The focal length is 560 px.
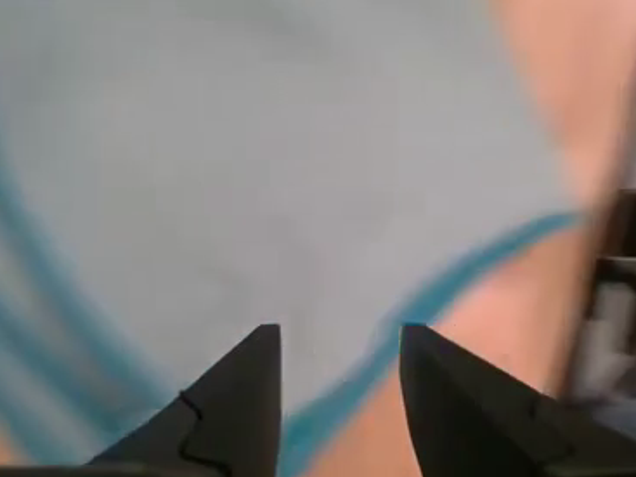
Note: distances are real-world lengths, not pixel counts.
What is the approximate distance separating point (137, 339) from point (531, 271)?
18.3 cm

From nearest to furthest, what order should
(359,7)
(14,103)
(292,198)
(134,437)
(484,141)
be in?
(134,437)
(14,103)
(292,198)
(359,7)
(484,141)

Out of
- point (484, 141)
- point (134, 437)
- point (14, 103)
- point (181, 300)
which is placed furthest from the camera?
point (484, 141)

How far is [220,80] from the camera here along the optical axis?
172 millimetres

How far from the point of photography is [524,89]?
10.58 inches

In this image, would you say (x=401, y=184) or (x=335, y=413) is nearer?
(x=335, y=413)

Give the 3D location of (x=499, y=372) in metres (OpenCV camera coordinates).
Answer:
(0.027, 0.020, 0.083)

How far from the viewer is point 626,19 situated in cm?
33.8

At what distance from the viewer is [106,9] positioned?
0.500ft

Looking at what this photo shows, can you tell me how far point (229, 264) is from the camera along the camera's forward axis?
0.168 meters

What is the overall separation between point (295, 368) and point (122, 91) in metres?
0.098

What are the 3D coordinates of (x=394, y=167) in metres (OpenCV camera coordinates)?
(0.028, -0.026, 0.213)

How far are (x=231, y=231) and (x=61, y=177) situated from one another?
0.050m

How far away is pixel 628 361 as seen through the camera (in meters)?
0.266

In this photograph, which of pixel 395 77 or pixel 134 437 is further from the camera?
pixel 395 77

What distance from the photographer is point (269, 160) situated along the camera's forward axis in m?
0.180

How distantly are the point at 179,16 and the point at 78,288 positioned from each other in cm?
8.5

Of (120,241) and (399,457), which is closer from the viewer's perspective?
(120,241)

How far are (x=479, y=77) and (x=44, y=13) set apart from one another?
0.177 metres

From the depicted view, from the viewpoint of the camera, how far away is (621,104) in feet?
1.067

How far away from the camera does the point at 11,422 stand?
0.128 metres

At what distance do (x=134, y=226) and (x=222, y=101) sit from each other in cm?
4.8

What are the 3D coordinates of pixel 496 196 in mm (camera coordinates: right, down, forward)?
(77, -18, 249)
